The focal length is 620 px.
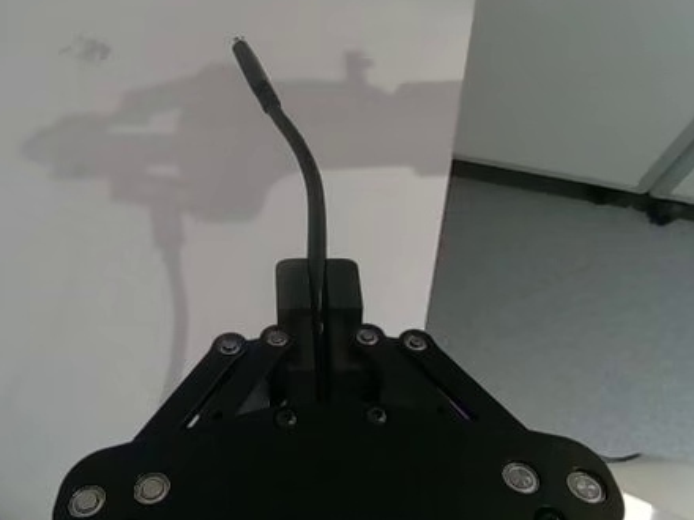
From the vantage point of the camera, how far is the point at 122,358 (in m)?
0.254

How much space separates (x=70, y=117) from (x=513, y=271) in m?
1.045

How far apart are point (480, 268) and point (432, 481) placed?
45.61 inches

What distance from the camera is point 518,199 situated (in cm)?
135.2

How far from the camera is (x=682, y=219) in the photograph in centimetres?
139.5

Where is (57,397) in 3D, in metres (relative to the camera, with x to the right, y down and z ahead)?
(-0.115, 0.055, 0.239)

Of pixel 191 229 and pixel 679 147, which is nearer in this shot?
pixel 191 229

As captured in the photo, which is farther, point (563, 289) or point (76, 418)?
point (563, 289)

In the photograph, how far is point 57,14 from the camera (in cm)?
36.7

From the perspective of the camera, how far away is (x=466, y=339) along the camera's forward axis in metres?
1.156

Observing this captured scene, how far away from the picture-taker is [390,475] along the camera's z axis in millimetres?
108

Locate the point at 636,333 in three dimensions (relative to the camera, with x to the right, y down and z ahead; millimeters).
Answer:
(544, 137, 1218)

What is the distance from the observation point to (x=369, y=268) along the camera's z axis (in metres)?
0.299

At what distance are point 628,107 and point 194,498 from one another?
1.171 meters

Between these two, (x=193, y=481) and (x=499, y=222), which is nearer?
(x=193, y=481)

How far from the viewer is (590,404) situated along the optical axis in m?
1.126

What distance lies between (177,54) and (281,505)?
1.067 ft
